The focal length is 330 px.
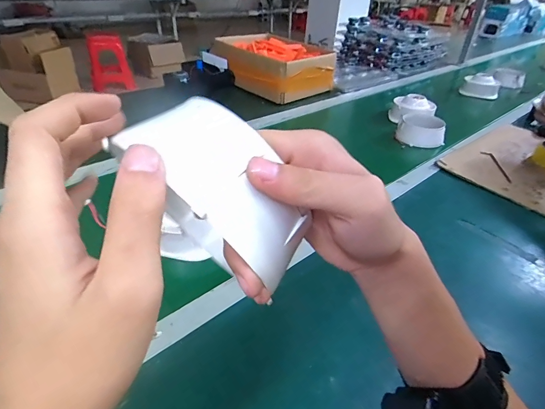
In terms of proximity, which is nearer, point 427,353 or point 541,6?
point 427,353

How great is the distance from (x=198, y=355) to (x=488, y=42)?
2494 millimetres

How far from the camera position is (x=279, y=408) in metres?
0.343

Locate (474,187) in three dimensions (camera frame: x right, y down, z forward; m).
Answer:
(0.437, -0.038, 0.706)

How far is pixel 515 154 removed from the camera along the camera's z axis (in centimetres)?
81.2

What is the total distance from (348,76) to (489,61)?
4.938 feet

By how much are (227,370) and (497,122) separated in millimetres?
1039

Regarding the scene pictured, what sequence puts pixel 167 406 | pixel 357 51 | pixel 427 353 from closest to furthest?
pixel 427 353, pixel 167 406, pixel 357 51

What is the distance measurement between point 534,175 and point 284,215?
31.80 inches

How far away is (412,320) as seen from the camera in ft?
0.725

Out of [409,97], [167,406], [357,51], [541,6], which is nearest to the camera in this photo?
[167,406]

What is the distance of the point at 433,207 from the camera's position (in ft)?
2.046

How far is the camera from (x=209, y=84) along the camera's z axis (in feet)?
3.688

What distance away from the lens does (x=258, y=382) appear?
0.354 metres

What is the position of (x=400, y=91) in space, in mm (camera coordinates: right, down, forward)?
(580, -509, 1485)

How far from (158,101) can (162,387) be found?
997 millimetres

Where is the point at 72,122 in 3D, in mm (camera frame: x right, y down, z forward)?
(-89, -36, 152)

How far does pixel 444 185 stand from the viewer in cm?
69.6

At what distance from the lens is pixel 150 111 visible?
1143 millimetres

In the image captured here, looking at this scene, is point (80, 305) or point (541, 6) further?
point (541, 6)

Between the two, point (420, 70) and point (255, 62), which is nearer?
point (255, 62)

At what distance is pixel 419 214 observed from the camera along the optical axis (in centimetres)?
60.9

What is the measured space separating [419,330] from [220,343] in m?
0.221
